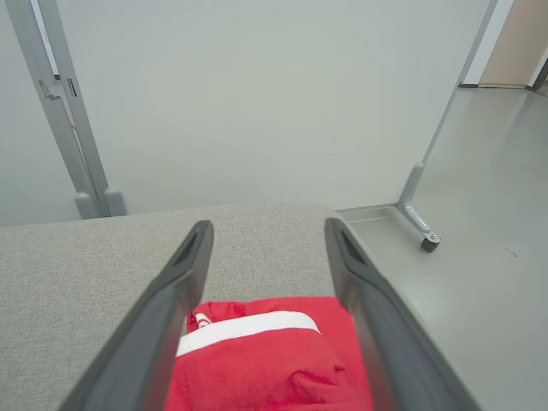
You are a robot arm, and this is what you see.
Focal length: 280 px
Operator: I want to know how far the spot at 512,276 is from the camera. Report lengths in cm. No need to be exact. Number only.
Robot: 108
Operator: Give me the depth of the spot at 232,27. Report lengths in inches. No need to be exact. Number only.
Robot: 22
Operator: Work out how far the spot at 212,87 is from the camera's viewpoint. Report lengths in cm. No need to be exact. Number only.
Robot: 61
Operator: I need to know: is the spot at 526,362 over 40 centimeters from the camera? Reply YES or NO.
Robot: YES.
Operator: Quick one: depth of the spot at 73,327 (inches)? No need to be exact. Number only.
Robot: 10
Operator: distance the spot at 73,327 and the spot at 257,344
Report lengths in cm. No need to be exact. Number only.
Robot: 19
